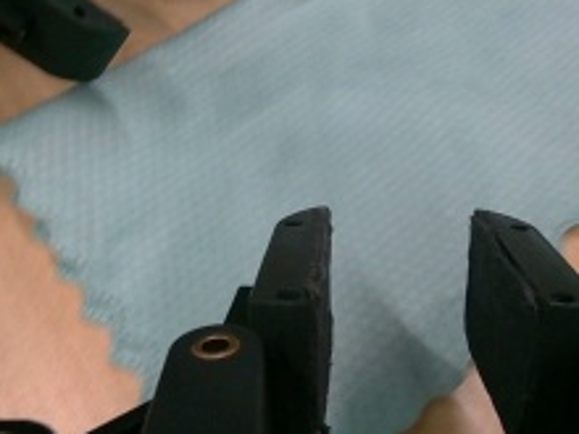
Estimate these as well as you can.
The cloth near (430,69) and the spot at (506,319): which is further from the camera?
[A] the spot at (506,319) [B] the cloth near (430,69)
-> B
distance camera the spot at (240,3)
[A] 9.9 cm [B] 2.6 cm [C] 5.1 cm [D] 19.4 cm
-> D
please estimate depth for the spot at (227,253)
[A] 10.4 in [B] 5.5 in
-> B
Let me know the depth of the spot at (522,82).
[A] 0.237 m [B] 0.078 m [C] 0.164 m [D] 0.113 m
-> C
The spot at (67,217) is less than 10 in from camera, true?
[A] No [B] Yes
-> B
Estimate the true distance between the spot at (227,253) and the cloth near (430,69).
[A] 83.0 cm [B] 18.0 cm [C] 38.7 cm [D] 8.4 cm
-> D
